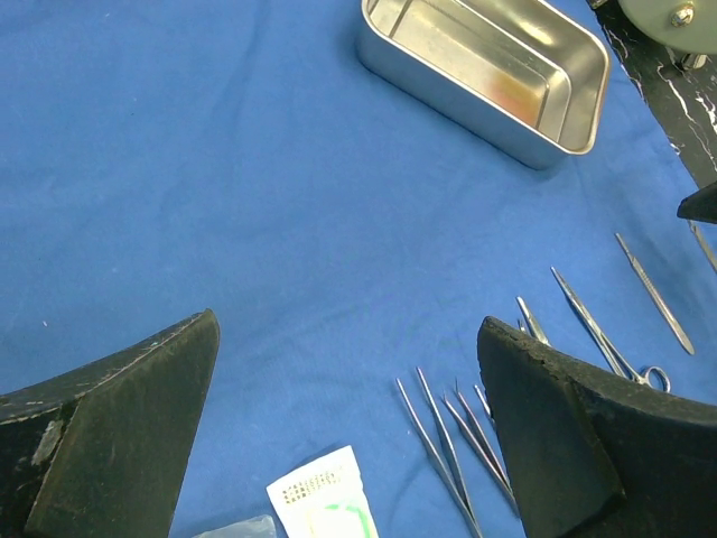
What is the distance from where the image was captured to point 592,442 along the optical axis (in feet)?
0.255

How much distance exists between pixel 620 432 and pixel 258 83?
0.354m

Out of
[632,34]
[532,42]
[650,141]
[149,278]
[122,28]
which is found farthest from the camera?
[632,34]

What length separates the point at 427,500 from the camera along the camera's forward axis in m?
0.305

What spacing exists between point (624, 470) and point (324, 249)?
0.901 feet

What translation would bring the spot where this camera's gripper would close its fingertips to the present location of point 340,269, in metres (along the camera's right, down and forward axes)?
(-0.006, -0.021, 0.182)

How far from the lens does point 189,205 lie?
309mm

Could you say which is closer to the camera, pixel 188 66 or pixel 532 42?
pixel 188 66

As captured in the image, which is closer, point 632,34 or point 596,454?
point 596,454

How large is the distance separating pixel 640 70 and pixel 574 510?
617mm

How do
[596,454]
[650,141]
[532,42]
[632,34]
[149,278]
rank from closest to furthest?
[596,454]
[149,278]
[532,42]
[650,141]
[632,34]

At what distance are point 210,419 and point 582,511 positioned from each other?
23.9 cm

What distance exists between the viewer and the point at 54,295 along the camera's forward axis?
267 millimetres

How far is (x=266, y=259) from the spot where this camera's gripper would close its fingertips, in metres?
0.179

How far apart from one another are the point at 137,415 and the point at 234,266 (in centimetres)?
21.7

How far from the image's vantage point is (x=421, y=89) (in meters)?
0.382

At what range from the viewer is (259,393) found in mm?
289

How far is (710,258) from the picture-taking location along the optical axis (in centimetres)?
46.5

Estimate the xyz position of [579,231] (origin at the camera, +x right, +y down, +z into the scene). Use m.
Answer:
(0.220, -0.039, 0.419)

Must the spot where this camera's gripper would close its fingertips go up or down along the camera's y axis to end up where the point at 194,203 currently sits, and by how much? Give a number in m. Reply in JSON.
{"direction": "up", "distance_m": 0.067}

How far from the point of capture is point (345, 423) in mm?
301

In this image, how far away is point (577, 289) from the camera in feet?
1.311

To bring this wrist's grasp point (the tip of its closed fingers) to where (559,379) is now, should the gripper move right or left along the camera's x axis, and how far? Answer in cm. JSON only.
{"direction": "right", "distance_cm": 4.6}

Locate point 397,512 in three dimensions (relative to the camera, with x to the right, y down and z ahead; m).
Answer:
(0.032, 0.163, 0.296)

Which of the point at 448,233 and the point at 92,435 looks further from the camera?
the point at 448,233

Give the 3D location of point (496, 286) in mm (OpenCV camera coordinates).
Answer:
(124, 12, 372)

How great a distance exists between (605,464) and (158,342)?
10.3 centimetres
